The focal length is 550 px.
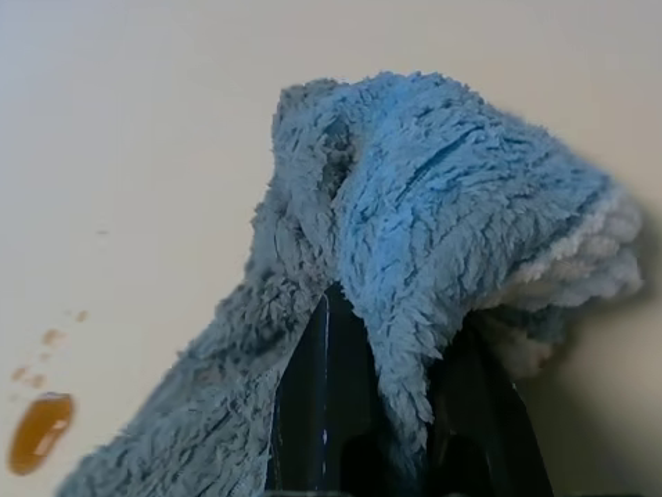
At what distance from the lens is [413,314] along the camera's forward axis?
0.292ft

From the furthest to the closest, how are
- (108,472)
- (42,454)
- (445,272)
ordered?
(42,454), (108,472), (445,272)

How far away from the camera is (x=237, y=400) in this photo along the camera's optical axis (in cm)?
12.2

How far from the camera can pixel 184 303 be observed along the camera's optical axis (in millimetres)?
187

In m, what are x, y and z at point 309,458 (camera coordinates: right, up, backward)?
(-0.003, -0.029, -0.074)

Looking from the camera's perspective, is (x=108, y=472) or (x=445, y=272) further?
(x=108, y=472)

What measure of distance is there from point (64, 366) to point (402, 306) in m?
0.170

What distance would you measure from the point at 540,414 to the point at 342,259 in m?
0.058

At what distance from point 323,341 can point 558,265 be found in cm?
4.5

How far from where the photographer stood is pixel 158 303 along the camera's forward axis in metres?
0.194

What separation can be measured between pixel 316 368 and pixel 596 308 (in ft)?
0.233

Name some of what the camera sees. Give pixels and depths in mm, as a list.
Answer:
- rag [418,244]: 94 mm

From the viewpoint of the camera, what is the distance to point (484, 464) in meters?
0.073

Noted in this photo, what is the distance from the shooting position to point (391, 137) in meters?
0.114

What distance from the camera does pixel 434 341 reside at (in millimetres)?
88

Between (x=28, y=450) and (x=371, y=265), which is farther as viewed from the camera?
(x=28, y=450)

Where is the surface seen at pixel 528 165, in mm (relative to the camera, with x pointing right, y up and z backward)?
(37, 15, -101)

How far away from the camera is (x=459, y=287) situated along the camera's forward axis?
0.091 meters
